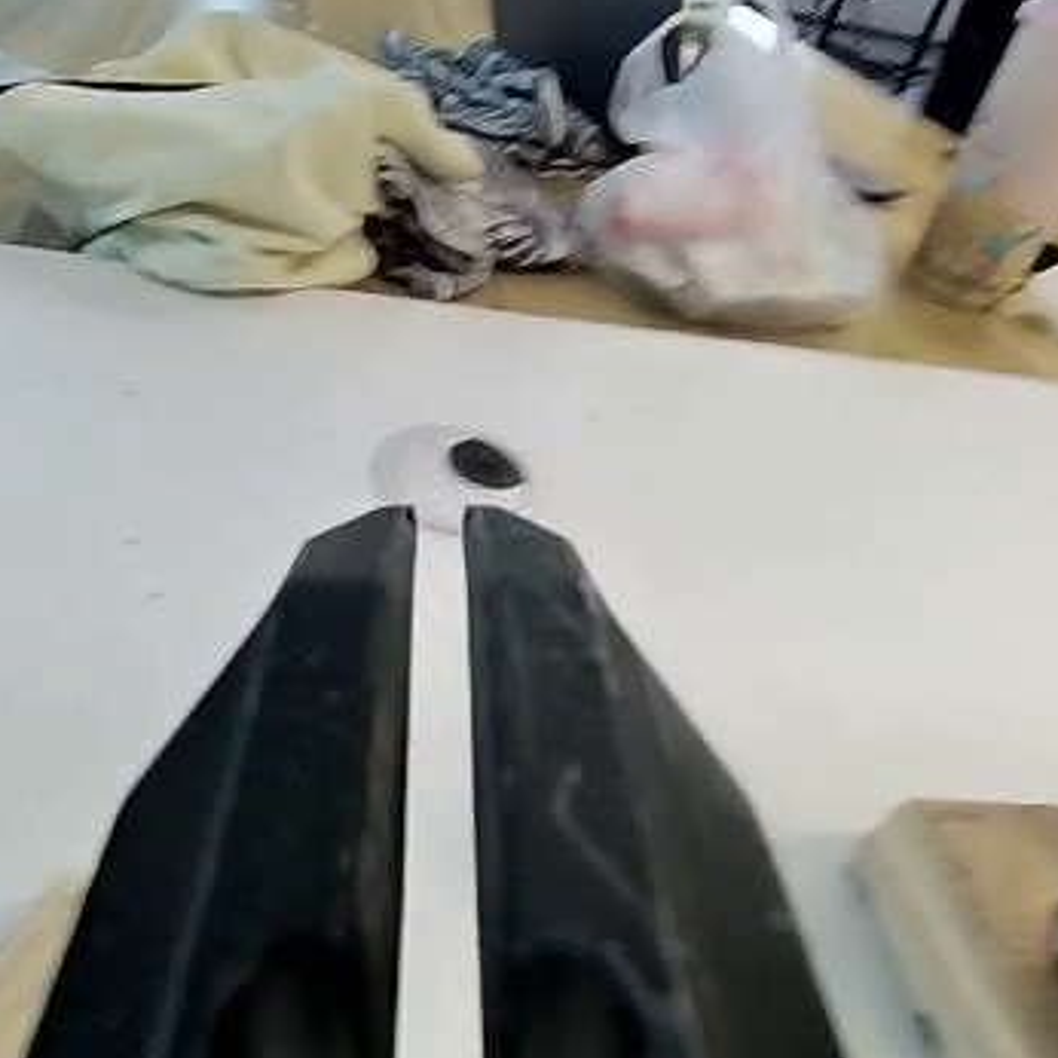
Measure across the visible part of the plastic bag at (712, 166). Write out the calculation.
Physical size ≈ 12.9 cm
Endpoints: (581, 222), (815, 123)
Size in pixels = √((815 − 581)² + (222 − 123)²) = 254 px
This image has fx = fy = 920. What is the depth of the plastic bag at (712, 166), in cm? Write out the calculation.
Depth = focal length × physical size ÷ size in pixels = 920 × 12.9 ÷ 254 = 46.7 cm
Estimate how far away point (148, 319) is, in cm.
34.2
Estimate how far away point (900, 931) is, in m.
0.20
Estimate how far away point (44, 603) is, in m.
0.23
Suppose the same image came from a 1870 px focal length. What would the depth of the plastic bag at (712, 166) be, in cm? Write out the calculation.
Depth = focal length × physical size ÷ size in pixels = 1870 × 12.9 ÷ 254 = 95.0 cm
